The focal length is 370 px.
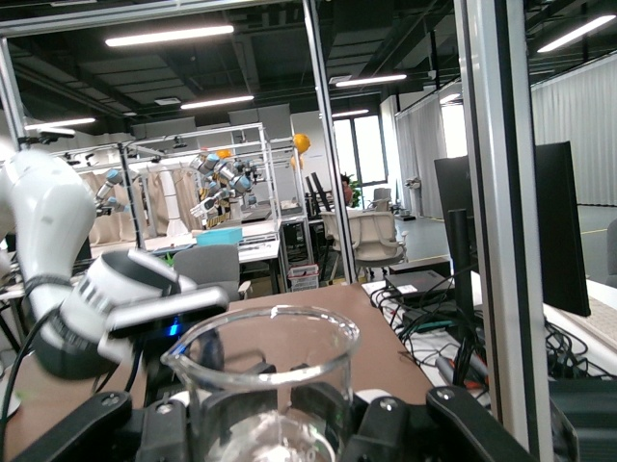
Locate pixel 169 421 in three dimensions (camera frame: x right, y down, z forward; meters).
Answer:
(-0.040, 0.053, 0.103)

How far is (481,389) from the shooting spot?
2.331 ft

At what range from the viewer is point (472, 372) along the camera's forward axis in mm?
750

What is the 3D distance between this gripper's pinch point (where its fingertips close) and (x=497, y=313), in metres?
0.251

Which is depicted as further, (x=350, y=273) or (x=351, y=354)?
(x=350, y=273)

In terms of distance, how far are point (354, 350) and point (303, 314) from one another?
3.7 cm

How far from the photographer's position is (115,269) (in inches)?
14.84

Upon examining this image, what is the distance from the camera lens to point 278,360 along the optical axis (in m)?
0.143

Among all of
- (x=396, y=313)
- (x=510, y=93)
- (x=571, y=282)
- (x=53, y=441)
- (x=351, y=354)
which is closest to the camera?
(x=53, y=441)

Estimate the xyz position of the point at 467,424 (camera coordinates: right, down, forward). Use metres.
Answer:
(0.038, 0.047, 0.090)

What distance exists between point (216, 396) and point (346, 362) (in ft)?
0.120

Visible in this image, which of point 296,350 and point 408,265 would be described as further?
point 408,265

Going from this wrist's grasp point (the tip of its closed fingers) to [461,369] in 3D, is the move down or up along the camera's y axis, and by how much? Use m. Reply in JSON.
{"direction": "down", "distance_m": 0.198}

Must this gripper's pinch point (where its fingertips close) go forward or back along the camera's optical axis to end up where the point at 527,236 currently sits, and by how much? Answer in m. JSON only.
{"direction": "forward", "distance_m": 0.154}

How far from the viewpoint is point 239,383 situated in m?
0.096

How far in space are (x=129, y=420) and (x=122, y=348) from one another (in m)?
0.269

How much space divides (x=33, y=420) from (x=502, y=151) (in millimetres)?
1097

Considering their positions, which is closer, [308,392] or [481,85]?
[308,392]

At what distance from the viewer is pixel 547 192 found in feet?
2.213

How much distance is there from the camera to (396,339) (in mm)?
972

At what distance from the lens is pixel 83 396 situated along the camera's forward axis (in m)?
0.936

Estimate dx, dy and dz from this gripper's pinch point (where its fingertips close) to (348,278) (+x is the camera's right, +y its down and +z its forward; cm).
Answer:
(16.2, 12.6, 133.7)

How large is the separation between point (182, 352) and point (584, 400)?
1.838ft

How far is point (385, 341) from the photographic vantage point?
0.971 meters

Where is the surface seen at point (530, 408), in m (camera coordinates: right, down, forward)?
(0.204, 0.164, 0.343)

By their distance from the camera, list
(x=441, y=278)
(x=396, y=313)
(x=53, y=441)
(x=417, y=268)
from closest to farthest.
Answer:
(x=53, y=441)
(x=396, y=313)
(x=441, y=278)
(x=417, y=268)

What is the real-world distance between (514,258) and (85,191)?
1.924 feet
